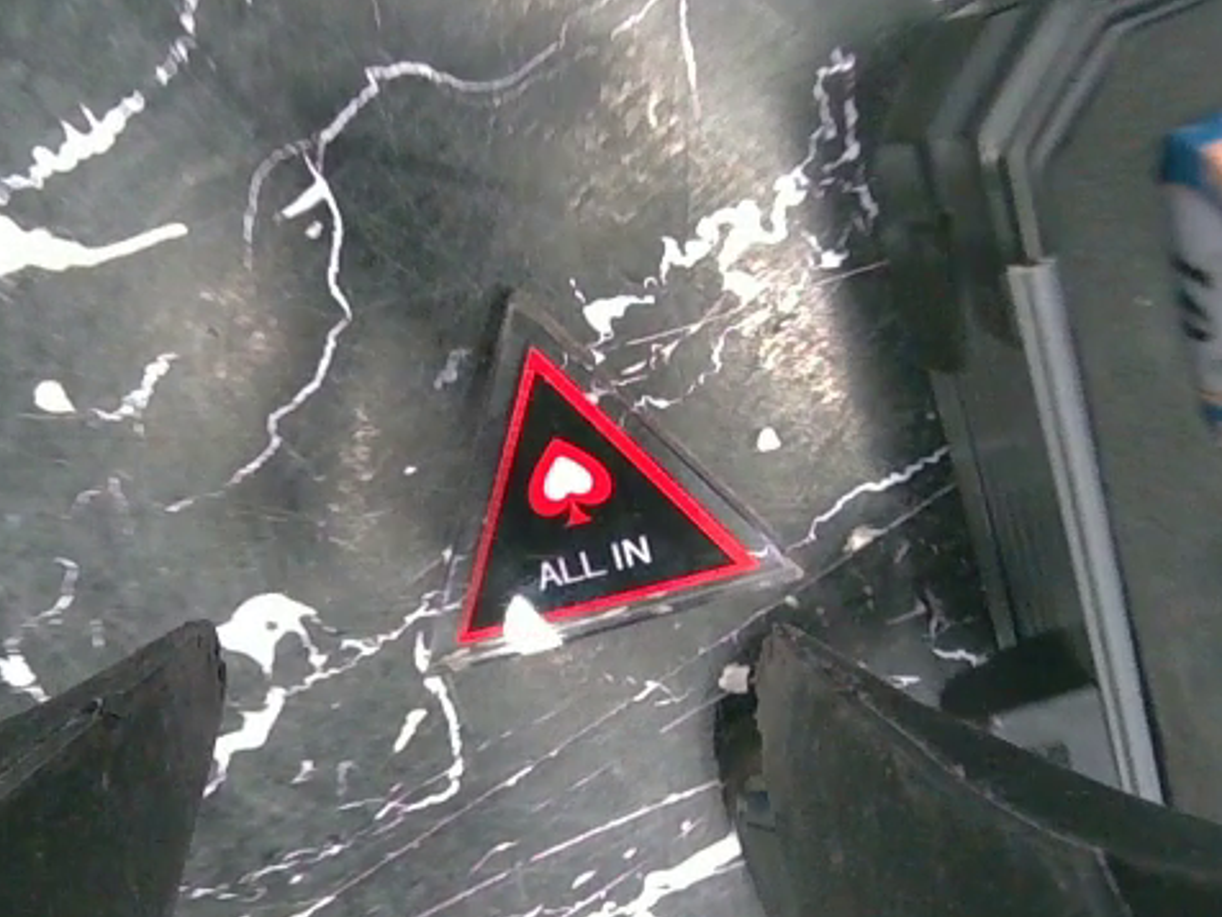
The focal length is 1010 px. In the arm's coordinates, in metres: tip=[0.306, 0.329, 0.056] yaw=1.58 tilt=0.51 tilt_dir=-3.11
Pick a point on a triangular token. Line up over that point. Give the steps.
Triangular token: at (599, 530)
Going straight down, the gripper lands at: (487, 560)
Offset right in the picture: about 0.019 m
Offset up in the picture: about 0.006 m
Picture right, in the arm's axes = (cos(yaw), sin(yaw)) = (cos(1.58), sin(1.58)) = (-0.009, 1.000)
Picture up, in the arm's axes = (-sin(yaw), cos(yaw)) = (-1.000, -0.009)
Move = offset right * picture right + offset up * picture up = 0.019 * (-0.009, 1.000) + 0.006 * (-1.000, -0.009) = (-0.006, 0.019) m
New position = tip + move = (0.306, 0.329) + (-0.006, 0.019) = (0.300, 0.348) m
Distance to move = sqrt((-0.006)^2 + 0.019^2) = 0.01992 m
Already lined up (within 0.02 m)? 0.01992 < 0.02, so yes
